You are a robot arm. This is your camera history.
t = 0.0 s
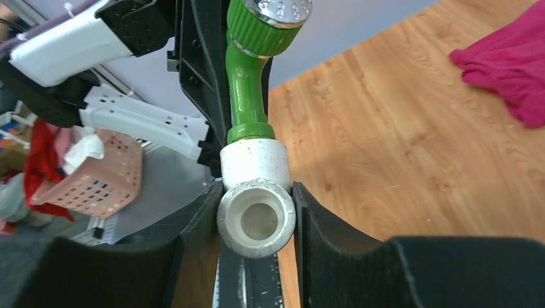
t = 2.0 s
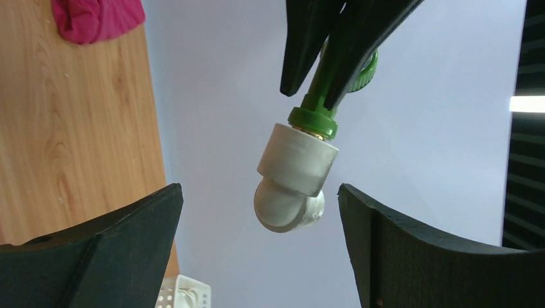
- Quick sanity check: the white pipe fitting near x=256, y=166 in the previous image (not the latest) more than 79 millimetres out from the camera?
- yes
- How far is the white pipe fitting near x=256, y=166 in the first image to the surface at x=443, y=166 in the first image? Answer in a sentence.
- Between the white pipe fitting near x=256, y=166 in the first image and the surface at x=443, y=166 in the first image, the distance is 383 millimetres.
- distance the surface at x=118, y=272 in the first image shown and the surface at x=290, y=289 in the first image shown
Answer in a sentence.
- From the surface at x=118, y=272 in the first image shown to the surface at x=290, y=289 in the first image shown it is 424 millimetres.
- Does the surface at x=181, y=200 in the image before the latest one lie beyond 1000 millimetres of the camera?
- no
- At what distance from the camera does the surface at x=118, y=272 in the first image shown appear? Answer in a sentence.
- Relative to the camera, the surface at x=118, y=272 in the first image shown sits at a depth of 47 millimetres.
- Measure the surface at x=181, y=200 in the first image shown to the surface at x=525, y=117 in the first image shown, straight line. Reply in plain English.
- Straight-line distance, the surface at x=181, y=200 in the first image shown to the surface at x=525, y=117 in the first image shown: 651 millimetres.
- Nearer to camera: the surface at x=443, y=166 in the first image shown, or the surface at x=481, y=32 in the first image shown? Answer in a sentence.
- For the surface at x=443, y=166 in the first image shown versus the surface at x=481, y=32 in the first image shown, closer to the camera is the surface at x=443, y=166 in the first image shown.
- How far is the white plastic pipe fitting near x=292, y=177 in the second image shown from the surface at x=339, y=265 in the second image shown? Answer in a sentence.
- A straight line from the white plastic pipe fitting near x=292, y=177 in the second image shown to the surface at x=339, y=265 in the second image shown would be 766 millimetres long.
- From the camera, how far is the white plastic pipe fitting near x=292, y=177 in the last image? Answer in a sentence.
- The range from the camera to the white plastic pipe fitting near x=292, y=177 in the last image is 136 millimetres.
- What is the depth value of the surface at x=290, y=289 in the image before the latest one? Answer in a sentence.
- The z-distance from the camera to the surface at x=290, y=289 in the image before the latest one is 421 millimetres.
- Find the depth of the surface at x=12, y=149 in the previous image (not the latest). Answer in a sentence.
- The surface at x=12, y=149 in the previous image (not the latest) is at a depth of 2949 millimetres.
